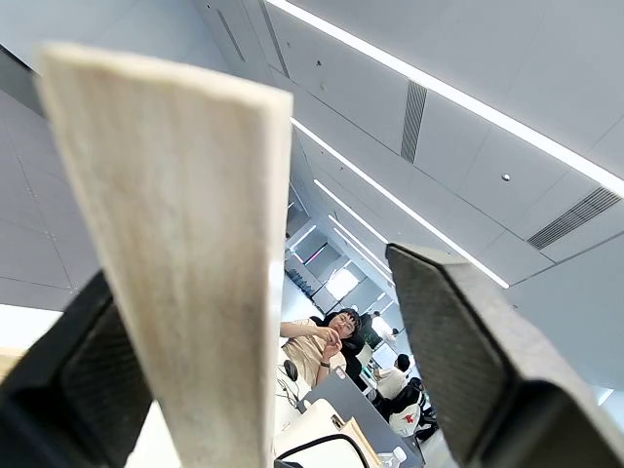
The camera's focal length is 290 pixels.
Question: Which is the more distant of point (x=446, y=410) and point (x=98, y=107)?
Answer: point (x=446, y=410)

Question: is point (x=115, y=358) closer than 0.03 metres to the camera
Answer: No.

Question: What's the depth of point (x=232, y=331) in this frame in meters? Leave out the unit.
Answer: 0.059

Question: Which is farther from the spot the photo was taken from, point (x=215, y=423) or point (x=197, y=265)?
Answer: point (x=215, y=423)

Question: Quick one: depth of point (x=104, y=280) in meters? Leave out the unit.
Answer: 0.065

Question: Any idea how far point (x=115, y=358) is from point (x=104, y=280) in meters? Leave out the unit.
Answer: 0.017

